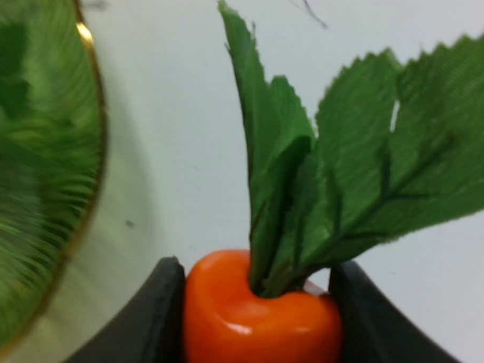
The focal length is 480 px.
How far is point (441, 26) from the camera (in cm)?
24.6
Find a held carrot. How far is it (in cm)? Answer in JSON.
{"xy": [259, 331], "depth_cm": 8.4}
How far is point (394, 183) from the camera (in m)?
0.076
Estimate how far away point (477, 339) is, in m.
0.249
